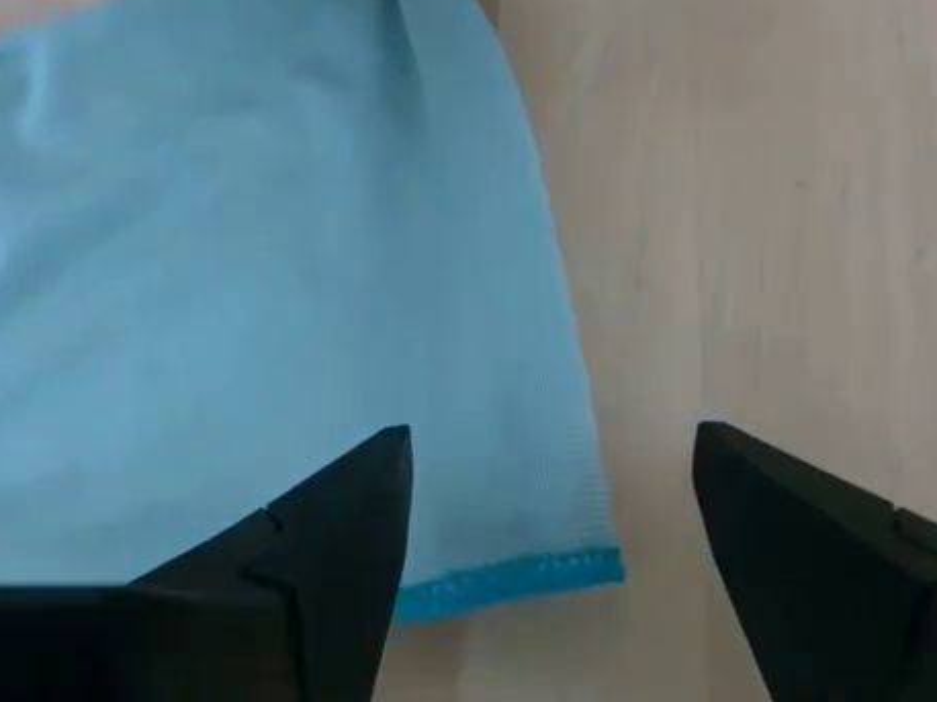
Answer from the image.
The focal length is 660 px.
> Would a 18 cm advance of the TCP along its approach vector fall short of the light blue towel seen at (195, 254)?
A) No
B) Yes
A) No
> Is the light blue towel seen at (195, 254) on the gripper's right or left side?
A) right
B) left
B) left
